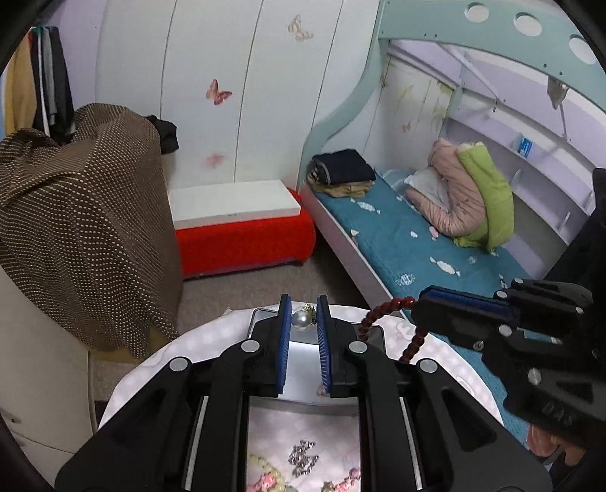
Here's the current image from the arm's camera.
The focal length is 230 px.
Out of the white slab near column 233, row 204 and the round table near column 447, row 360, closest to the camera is the round table.
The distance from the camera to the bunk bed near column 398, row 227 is 1074 millimetres.
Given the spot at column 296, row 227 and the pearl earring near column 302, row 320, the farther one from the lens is the spot at column 296, row 227.
